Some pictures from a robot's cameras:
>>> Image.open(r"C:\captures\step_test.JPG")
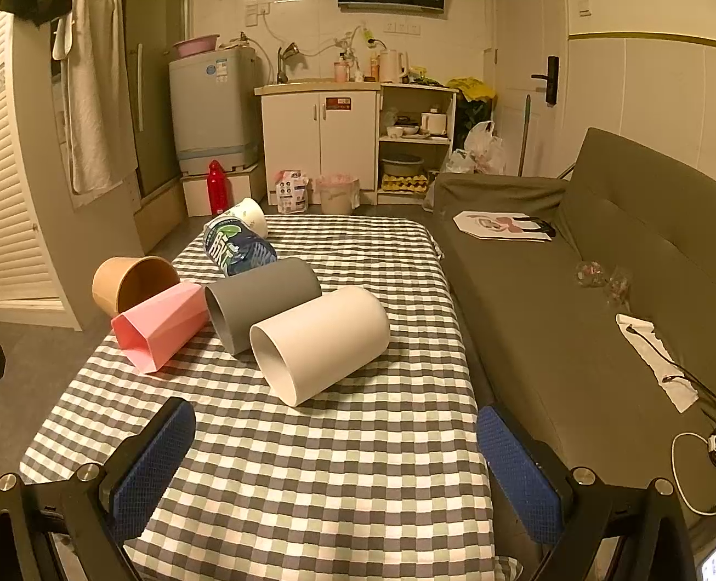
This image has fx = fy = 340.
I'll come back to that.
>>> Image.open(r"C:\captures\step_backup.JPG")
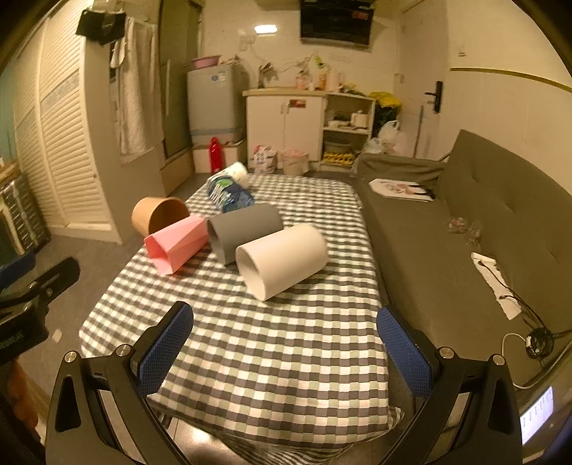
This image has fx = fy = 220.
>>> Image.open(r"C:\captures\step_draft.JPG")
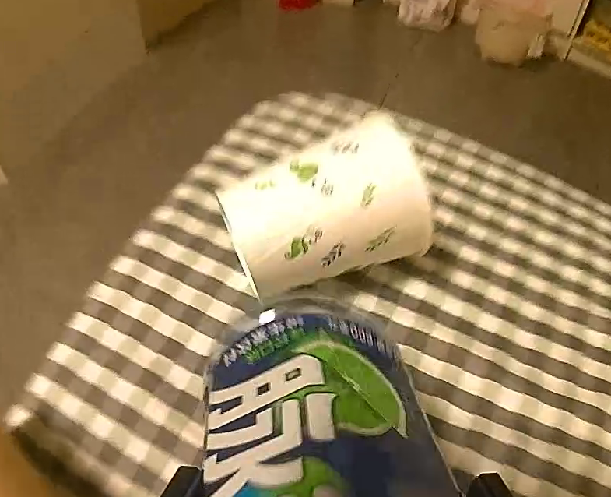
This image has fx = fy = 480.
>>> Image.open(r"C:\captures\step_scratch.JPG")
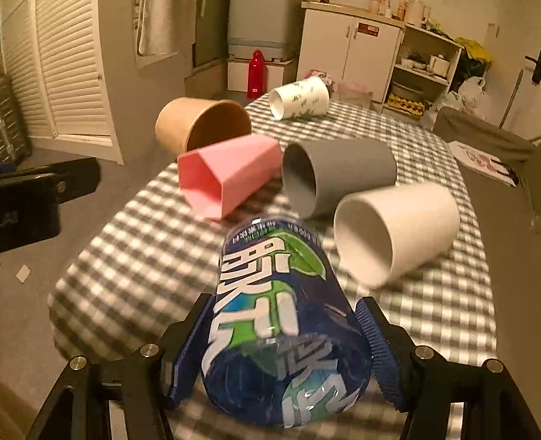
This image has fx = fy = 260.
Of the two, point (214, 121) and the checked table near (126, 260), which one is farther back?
When point (214, 121) and the checked table near (126, 260) are compared by camera distance, the farther is point (214, 121).
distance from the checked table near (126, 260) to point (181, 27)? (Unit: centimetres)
The real-world distance between the checked table near (126, 260) and point (181, 27) is approximately 148 centimetres.
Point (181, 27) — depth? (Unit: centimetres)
Judging by eye, point (181, 27) is 111 centimetres from the camera.
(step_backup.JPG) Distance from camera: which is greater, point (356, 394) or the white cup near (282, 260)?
Between point (356, 394) and the white cup near (282, 260), the object deeper in the scene is the white cup near (282, 260).
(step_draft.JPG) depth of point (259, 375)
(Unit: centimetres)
Relative to the camera, point (259, 375) sits at a depth of 12 centimetres.
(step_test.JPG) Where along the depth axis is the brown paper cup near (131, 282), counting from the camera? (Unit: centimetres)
Looking through the camera, the brown paper cup near (131, 282) is about 31 centimetres away.
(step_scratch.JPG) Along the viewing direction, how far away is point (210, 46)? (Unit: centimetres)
Point (210, 46) sits 158 centimetres from the camera.
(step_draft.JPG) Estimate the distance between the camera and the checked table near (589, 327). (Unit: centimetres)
The z-distance from the camera to the checked table near (589, 327) is 22 centimetres.
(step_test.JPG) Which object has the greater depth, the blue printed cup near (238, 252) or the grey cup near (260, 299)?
From the camera's viewpoint, the farther of the blue printed cup near (238, 252) and the grey cup near (260, 299) is the blue printed cup.
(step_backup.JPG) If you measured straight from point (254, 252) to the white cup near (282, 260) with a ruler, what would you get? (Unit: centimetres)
From point (254, 252) to the white cup near (282, 260) it is 3 centimetres.
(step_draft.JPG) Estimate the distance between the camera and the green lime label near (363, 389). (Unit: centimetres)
Seen from the camera, the green lime label near (363, 389) lies at a depth of 11 centimetres.
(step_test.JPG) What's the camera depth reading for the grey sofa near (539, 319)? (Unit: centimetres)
The grey sofa near (539, 319) lies at roughly 69 centimetres from the camera.
